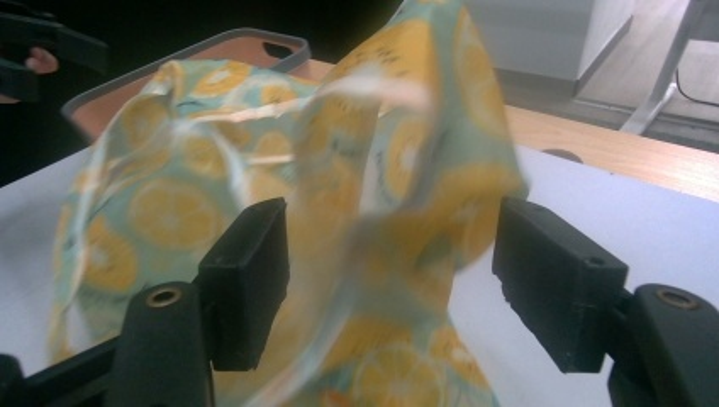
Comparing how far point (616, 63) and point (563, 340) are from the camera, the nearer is point (563, 340).
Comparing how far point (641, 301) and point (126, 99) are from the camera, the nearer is point (641, 301).
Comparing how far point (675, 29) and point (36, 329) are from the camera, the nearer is point (36, 329).
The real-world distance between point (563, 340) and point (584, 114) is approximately 162.1 centimetres.
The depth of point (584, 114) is 141.6 centimetres.
